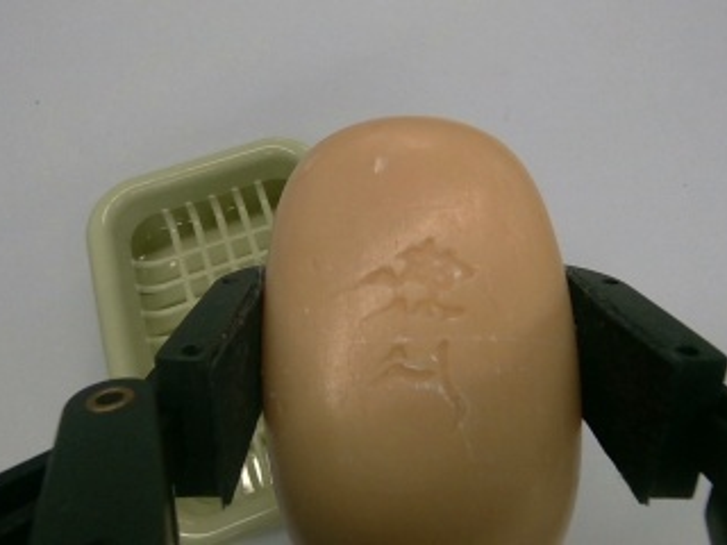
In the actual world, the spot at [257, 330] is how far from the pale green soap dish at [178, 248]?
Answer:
10.7 centimeters
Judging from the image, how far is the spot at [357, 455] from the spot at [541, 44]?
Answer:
23.3 centimeters
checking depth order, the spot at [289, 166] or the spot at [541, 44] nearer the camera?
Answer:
The spot at [289, 166]
